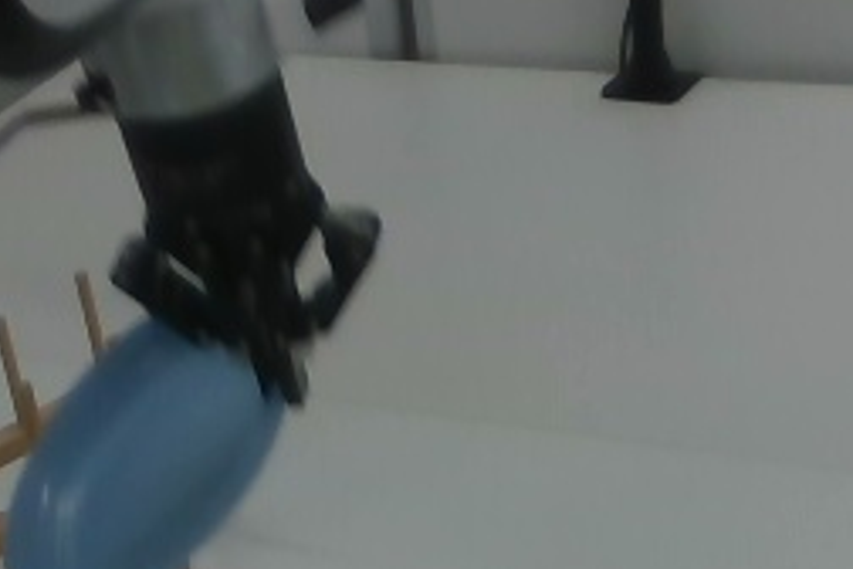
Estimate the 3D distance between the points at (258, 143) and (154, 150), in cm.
4.5
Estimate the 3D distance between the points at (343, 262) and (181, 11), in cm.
15.0
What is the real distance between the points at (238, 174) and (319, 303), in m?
0.087
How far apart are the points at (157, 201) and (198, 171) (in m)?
0.030
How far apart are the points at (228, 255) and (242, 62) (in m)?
0.110
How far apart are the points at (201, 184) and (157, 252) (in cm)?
7.4
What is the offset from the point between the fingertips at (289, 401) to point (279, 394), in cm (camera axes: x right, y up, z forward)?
-0.4, 0.3, -1.3
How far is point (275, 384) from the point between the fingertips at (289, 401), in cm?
2.0
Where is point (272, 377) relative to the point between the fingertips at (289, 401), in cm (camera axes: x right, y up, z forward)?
-0.7, 1.0, -2.0
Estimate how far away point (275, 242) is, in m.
0.925
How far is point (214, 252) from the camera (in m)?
0.925
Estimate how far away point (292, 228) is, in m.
0.920
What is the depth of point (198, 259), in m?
0.927
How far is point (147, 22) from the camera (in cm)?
82.5
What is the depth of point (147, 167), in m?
0.886
